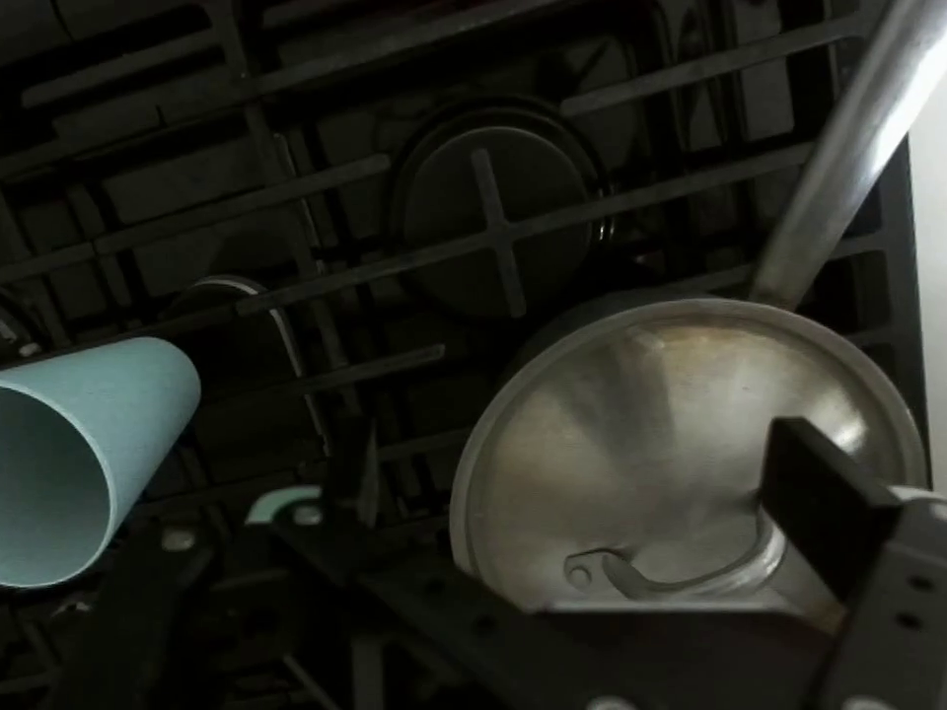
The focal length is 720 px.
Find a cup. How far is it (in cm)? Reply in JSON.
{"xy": [33, 445], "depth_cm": 34.6}
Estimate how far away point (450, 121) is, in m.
0.401
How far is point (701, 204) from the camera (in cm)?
40.1
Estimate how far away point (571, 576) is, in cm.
31.3
